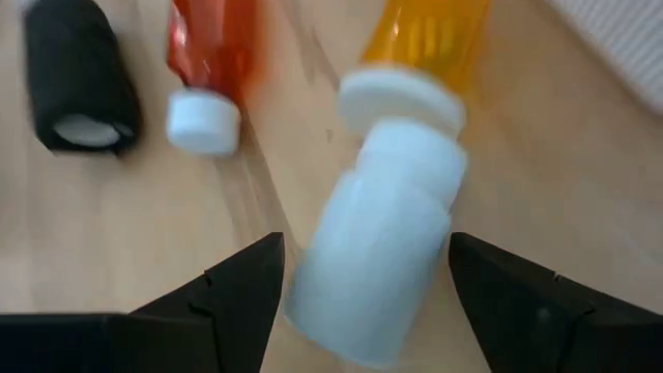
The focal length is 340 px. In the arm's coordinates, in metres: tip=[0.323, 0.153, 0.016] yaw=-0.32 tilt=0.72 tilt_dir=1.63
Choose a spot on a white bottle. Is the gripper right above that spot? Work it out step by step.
White bottle: pixel (365, 274)
Going straight down, the gripper lands at: (365, 245)
Gap right in the picture ~ 0.002 m
Gap up in the picture ~ -0.010 m
Picture right, in the arm's axes = (cos(yaw), sin(yaw)) = (cos(-0.32), sin(-0.32)) = (0.949, -0.315)
Picture up, in the arm's axes = (-sin(yaw), cos(yaw)) = (0.315, 0.949)
Move = gap right * picture right + gap up * picture up = 0.002 * (0.949, -0.315) + (-0.010) * (0.315, 0.949) = (-0.001, -0.010) m
Target = tip + move = (0.323, 0.153) + (-0.001, -0.010) = (0.322, 0.143) m
Distance to move = sqrt((-0.001)**2 + (-0.010)**2) = 0.010 m
Lined up (within 0.02 m)? 0.010 < 0.02, so yes
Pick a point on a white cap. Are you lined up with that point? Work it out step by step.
White cap: pixel (203, 117)
Going straight down, the gripper lands at: (365, 245)
Gap right in the picture ~ -0.067 m
Gap up in the picture ~ 0.056 m
Picture right, in the arm's axes = (cos(yaw), sin(yaw)) = (cos(-0.32), sin(-0.32)) = (0.949, -0.315)
Picture up, in the arm's axes = (-sin(yaw), cos(yaw)) = (0.315, 0.949)
Move = gap right * picture right + gap up * picture up = -0.067 * (0.949, -0.315) + 0.056 * (0.315, 0.949) = (-0.046, 0.074) m
Target = tip + move = (0.323, 0.153) + (-0.046, 0.074) = (0.277, 0.227) m
Distance to move = sqrt((-0.046)**2 + 0.074**2) = 0.087 m
Lined up (within 0.02 m)? 0.087 >= 0.02, so no
